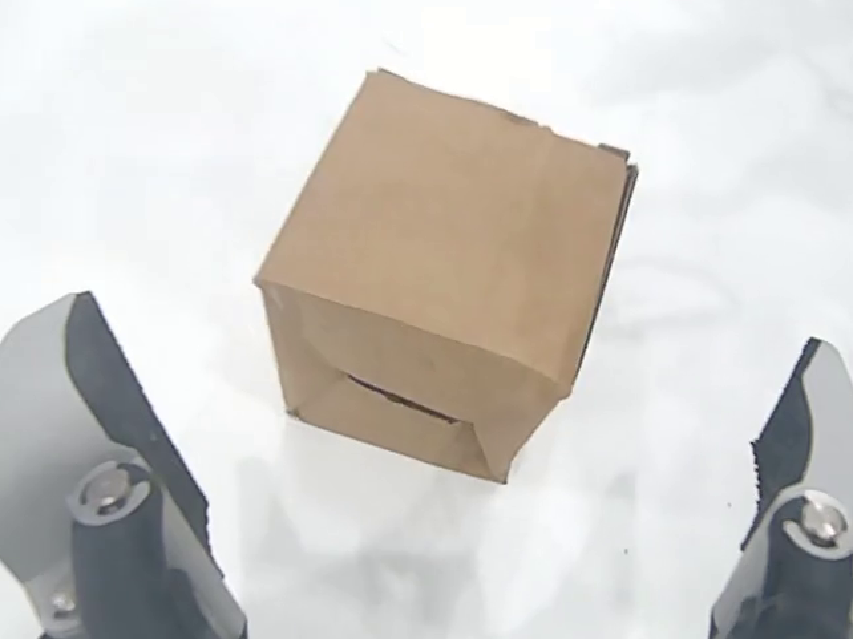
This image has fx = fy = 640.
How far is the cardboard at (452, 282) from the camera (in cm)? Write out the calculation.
Physical size ≈ 7.3 cm
Edge pixels: (283, 226), (590, 328)
Size in the image = √((590 - 283)² + (328 - 226)²) = 324 px
Depth = focal length × physical size / size in the image = 640 × 7.3 / 324 = 14.4 cm
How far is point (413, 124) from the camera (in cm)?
16.5
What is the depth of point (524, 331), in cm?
14.1
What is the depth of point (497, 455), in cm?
19.0
